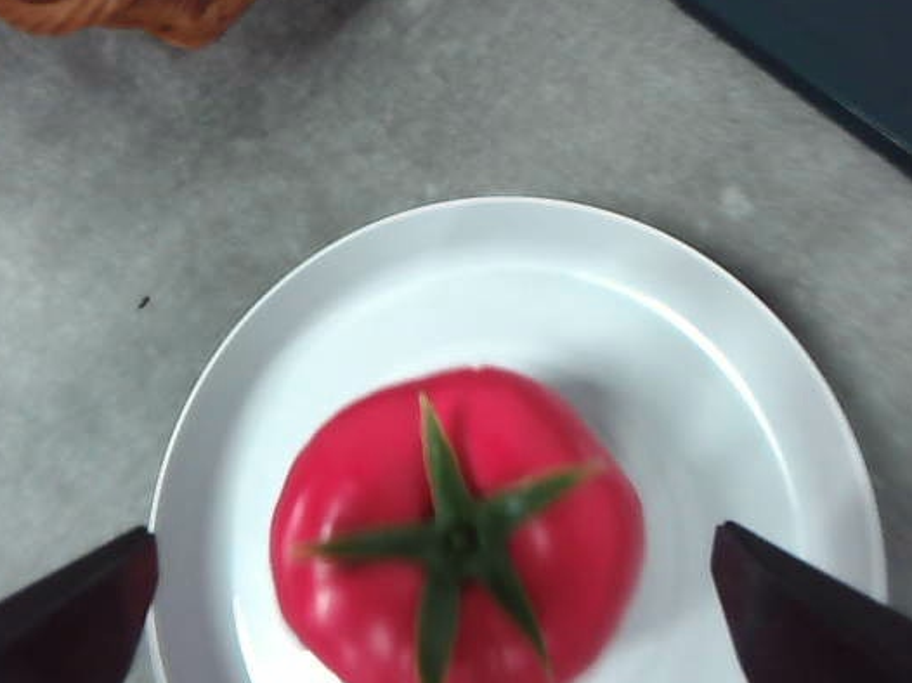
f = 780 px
Prompt: Is the tomato located at (456, 546) to the left or right of the plate located at (699, 399) in the image?
Response: Left.

Prompt: Tell me whether the tomato located at (456, 546) needs to go down or up in the image to reach the plate located at (699, 399).
Response: Up.

Prompt: Does a 4.9 cm forward stroke of the gripper leave the fingertips short of the plate located at (699, 399)? Reply YES or NO.
Response: YES.

